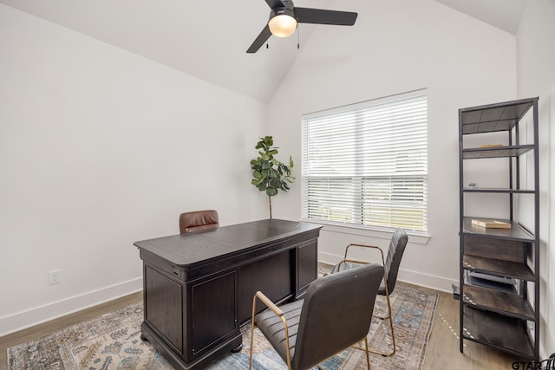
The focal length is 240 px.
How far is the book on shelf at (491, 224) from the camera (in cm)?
197.8
